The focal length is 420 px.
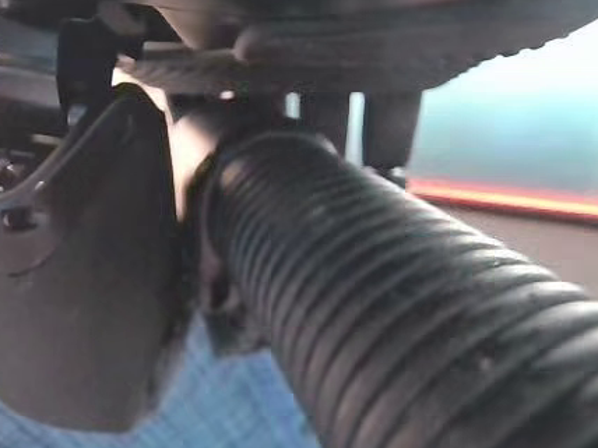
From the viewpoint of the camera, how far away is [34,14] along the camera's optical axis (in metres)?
0.05

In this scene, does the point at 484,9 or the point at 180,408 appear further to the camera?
the point at 180,408

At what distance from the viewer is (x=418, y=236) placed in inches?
1.98

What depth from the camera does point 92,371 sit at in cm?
7.1

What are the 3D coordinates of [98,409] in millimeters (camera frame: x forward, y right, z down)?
(75, -37, 34)

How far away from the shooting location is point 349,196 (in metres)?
0.06

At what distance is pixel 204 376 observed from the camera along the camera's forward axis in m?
0.14

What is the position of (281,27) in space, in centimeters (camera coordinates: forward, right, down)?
(5.2, -0.2, -2.4)

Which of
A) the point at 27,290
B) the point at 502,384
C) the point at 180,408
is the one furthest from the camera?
the point at 180,408

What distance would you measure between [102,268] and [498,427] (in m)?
0.06

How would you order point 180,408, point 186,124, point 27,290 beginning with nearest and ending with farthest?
1. point 27,290
2. point 186,124
3. point 180,408

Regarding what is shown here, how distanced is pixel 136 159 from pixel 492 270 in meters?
0.05

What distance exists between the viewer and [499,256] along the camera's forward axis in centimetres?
5.3

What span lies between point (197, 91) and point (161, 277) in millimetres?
35

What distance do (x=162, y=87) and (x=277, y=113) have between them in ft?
0.07

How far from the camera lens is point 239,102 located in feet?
0.28

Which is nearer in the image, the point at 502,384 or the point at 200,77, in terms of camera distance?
the point at 502,384

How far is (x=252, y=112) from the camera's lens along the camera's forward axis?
0.08m

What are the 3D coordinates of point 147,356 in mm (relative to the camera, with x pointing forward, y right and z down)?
(77, -29, 25)

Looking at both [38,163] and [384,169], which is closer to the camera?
[38,163]

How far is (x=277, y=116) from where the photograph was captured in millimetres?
82

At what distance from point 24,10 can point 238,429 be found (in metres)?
0.14
